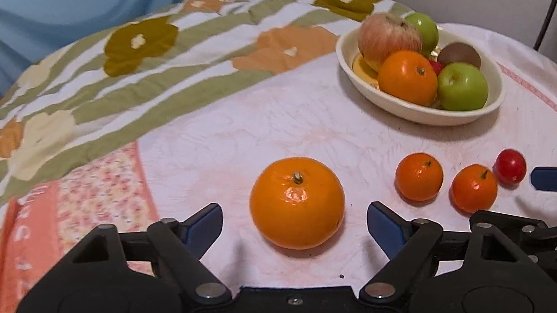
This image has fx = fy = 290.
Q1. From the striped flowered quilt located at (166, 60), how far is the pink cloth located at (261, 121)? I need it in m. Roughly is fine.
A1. Measured point to point, the striped flowered quilt located at (166, 60) and the pink cloth located at (261, 121) are 0.56 m apart.

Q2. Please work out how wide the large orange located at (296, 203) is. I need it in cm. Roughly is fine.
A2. The physical width of the large orange located at (296, 203) comes out to 6 cm.

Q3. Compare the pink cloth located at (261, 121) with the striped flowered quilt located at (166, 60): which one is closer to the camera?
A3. Between the pink cloth located at (261, 121) and the striped flowered quilt located at (166, 60), the one more in the foreground is the pink cloth.

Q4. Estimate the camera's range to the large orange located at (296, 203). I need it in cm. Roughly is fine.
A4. Looking through the camera, the large orange located at (296, 203) is about 16 cm away.

